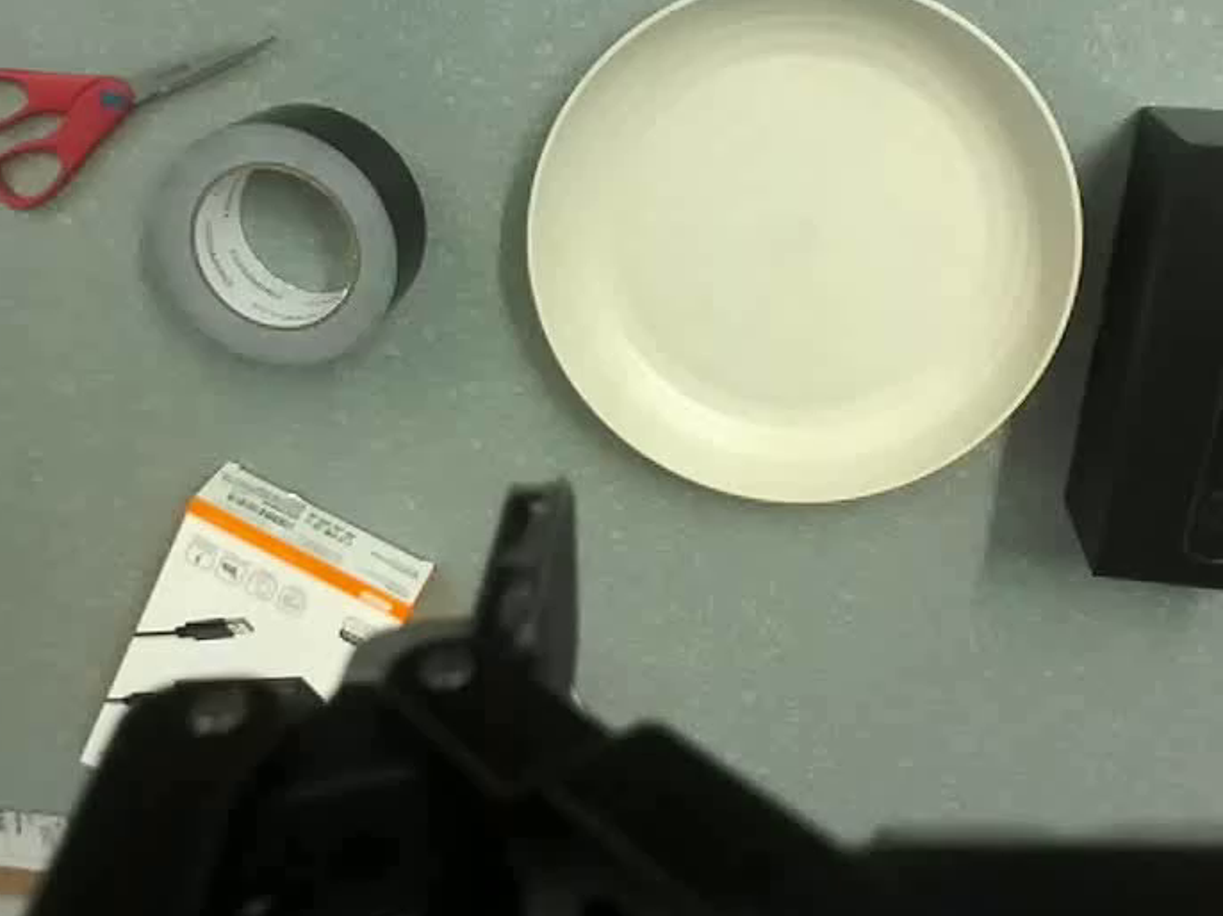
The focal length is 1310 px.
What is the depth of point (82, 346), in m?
0.70
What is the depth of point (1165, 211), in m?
0.53
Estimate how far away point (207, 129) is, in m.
0.64
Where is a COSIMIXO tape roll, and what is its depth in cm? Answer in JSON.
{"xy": [287, 325], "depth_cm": 62.8}
